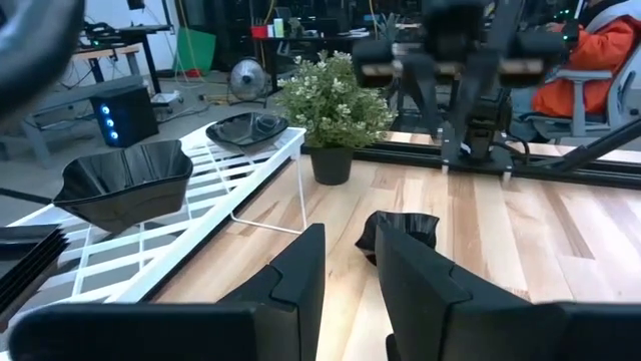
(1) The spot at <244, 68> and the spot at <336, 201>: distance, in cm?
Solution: 393.9 cm
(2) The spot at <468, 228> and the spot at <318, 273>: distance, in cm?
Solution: 44.1 cm
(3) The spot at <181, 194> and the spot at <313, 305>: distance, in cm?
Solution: 20.3 cm
